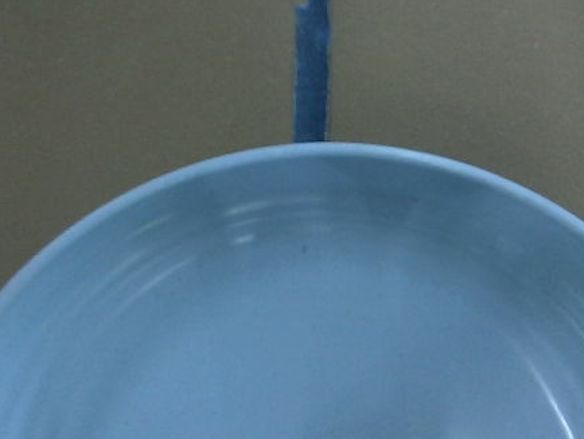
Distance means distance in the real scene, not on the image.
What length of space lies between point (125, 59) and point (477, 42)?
95mm

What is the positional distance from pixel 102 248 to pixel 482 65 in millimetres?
109

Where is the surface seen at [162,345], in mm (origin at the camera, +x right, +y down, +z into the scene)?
(-34, 33, 164)

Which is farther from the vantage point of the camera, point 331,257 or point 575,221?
point 331,257

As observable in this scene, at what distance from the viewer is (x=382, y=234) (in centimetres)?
16.0

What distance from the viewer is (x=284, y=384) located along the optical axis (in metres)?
0.165

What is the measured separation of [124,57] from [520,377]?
135 millimetres

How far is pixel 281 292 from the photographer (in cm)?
16.4

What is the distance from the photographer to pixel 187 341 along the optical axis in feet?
0.539

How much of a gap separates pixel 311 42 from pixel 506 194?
6.5cm

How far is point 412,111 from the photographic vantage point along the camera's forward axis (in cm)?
16.5

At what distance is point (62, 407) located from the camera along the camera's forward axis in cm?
16.0

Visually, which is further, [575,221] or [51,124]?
[51,124]

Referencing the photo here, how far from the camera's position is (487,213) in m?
0.149

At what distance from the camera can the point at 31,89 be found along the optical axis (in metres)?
0.167

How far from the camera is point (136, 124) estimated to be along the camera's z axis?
16.7 centimetres

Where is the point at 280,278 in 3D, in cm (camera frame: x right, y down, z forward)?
(-0.3, 1.5, 16.3)

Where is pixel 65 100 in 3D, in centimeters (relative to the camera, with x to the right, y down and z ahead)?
(-6.1, -3.2, 16.7)

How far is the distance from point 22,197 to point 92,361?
1.89 inches

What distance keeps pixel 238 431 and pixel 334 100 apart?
9.1cm

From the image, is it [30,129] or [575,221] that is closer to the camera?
[575,221]
